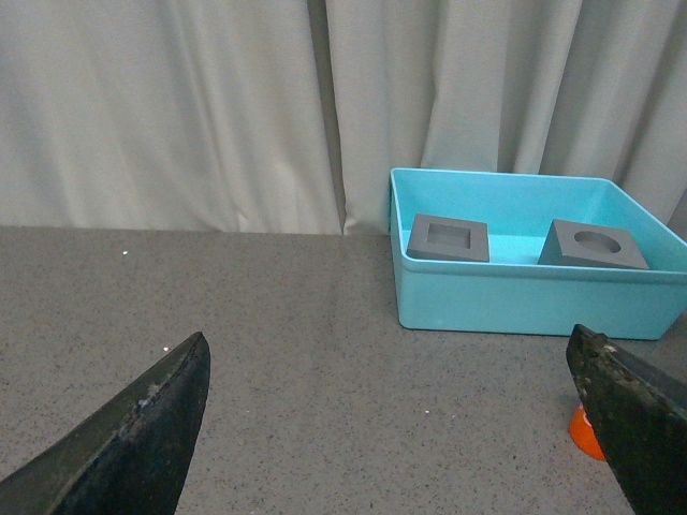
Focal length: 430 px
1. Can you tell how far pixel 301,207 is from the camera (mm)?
Looks like 644 millimeters.
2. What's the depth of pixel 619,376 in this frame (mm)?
About 82 millimeters.
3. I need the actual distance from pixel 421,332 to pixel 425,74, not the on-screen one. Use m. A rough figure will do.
About 0.33 meters apart.
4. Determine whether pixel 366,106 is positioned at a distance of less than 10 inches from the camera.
No.
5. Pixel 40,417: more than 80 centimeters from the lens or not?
No.
